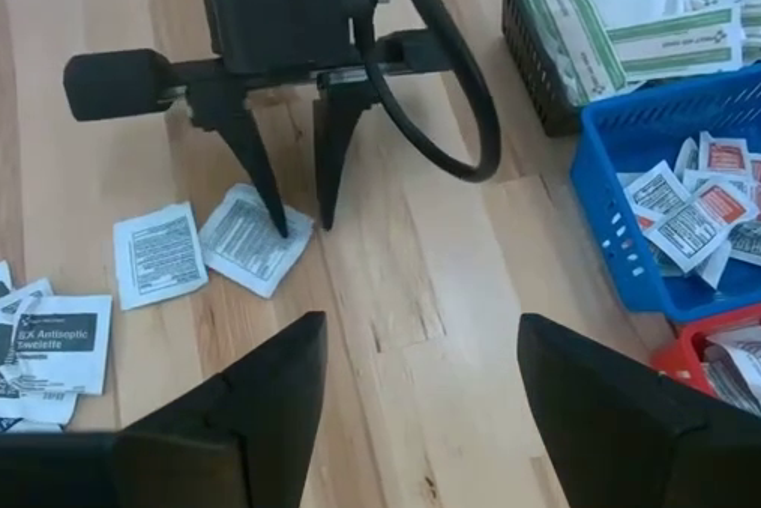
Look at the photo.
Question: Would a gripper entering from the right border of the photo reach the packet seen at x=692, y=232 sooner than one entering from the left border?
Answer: yes

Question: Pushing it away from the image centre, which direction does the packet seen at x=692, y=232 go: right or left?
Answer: right

